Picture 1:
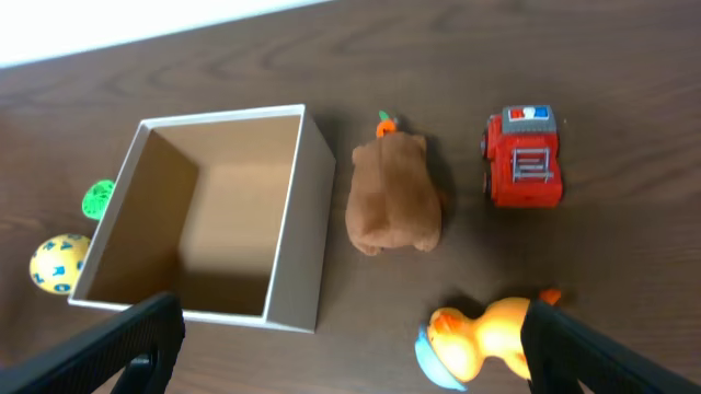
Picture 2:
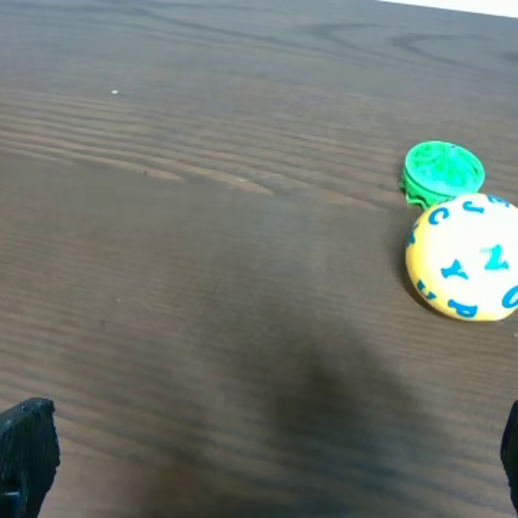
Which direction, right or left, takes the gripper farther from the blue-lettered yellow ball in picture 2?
left
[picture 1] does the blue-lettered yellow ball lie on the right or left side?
left
